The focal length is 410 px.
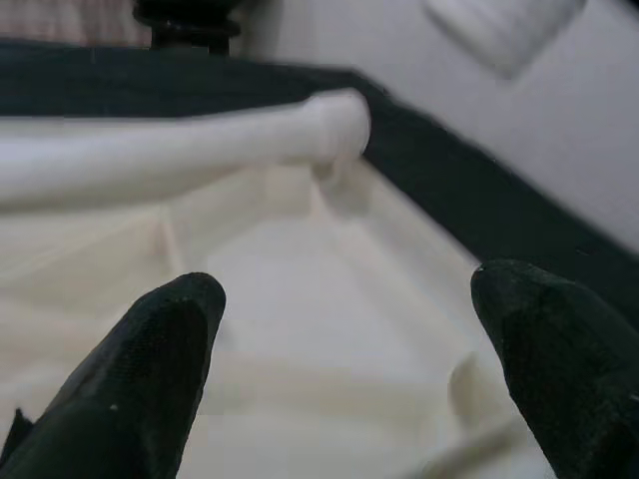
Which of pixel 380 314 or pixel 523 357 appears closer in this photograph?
pixel 523 357

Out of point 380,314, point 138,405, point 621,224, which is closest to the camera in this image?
point 138,405

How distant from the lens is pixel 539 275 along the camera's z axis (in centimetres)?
8.2

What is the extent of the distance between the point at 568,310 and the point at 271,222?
23.6 cm

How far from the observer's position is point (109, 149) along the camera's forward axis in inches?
10.00

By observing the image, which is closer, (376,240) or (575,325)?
(575,325)

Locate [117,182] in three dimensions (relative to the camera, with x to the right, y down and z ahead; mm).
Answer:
(-127, -35, 251)

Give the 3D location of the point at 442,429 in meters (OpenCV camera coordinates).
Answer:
(0.048, 0.076, 0.161)

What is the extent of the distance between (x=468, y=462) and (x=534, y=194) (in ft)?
1.360

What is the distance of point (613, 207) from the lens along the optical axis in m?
0.443

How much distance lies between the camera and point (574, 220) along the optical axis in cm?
45.0

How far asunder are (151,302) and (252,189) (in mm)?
221

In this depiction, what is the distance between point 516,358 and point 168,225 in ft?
0.705

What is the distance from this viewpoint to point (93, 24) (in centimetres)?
108.6

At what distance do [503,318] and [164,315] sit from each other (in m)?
0.067

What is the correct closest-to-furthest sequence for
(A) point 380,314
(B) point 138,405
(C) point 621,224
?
(B) point 138,405 < (A) point 380,314 < (C) point 621,224

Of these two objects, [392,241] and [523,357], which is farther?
[392,241]

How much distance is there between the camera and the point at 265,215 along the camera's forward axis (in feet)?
0.950

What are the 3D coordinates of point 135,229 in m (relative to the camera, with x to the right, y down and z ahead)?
(-0.111, -0.006, 0.241)

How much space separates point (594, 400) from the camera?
0.061m

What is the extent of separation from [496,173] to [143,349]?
524mm

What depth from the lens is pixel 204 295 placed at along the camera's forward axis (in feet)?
0.287

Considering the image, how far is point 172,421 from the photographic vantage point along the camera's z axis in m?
0.069
